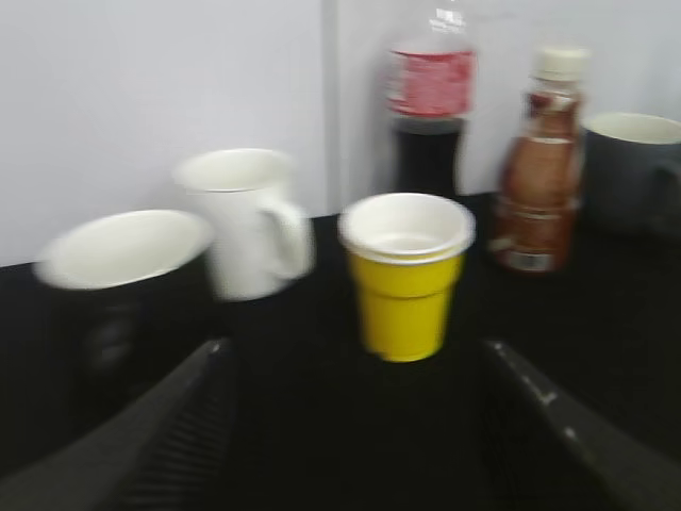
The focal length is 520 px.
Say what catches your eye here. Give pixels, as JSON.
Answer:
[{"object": "white mug", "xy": [246, 219]}]

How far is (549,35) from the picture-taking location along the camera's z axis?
506 mm
